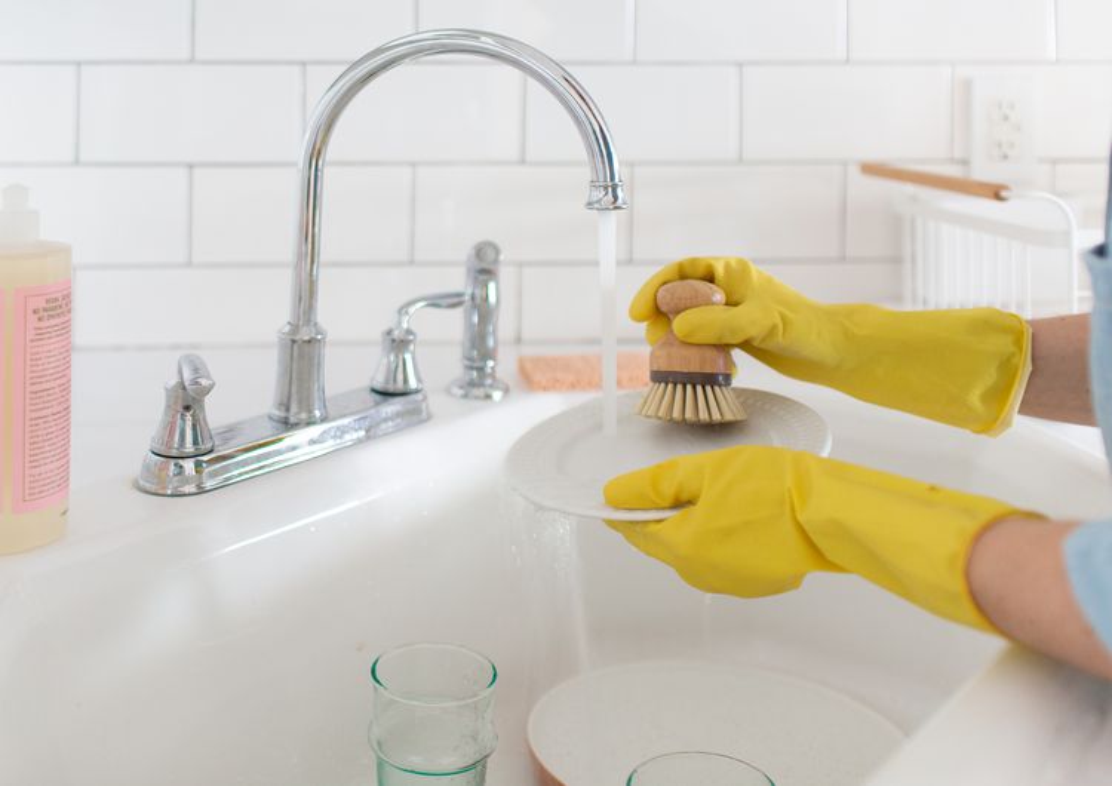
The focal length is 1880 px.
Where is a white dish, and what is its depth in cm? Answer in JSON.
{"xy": [642, 441], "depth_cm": 114.9}
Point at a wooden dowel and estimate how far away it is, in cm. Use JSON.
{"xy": [939, 181], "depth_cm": 149.0}
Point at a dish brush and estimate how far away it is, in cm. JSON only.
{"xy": [690, 365], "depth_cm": 113.2}
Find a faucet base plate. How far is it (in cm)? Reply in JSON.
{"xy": [280, 442], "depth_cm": 126.9}
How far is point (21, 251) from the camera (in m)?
1.035
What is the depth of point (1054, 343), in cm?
119.1
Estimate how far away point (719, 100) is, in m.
1.637
